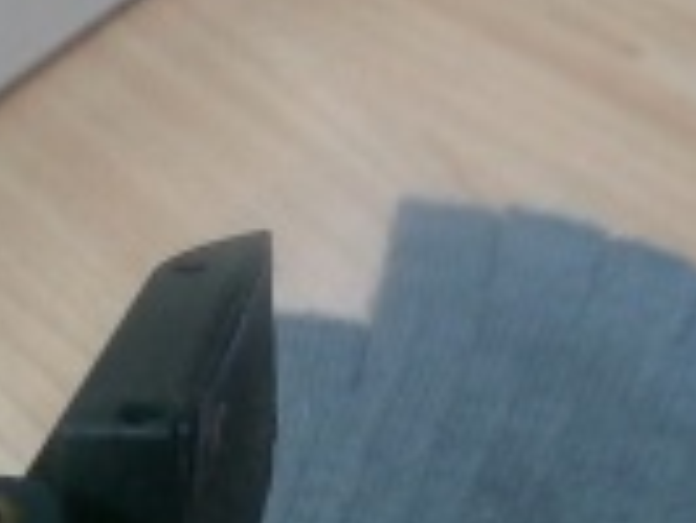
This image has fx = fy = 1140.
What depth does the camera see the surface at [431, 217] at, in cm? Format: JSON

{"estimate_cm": 26.7}

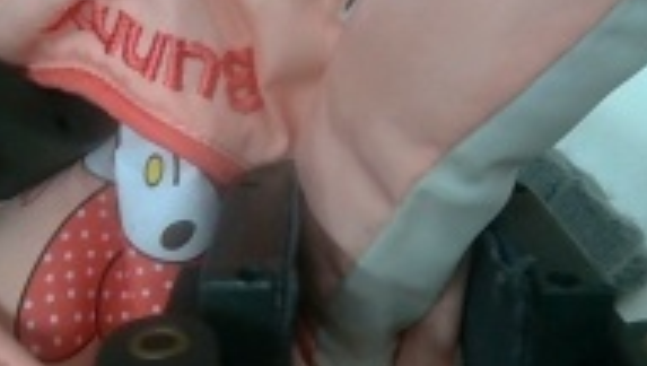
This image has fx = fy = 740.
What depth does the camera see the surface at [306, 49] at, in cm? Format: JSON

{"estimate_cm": 8.7}

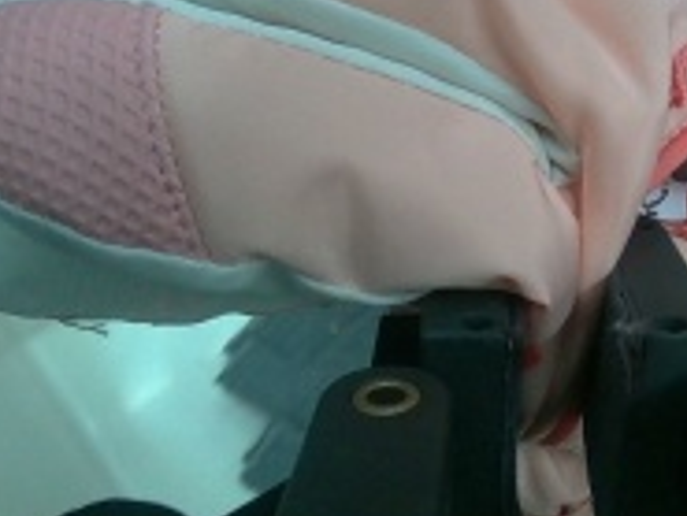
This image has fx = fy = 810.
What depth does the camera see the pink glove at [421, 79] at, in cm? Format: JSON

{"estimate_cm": 8.2}

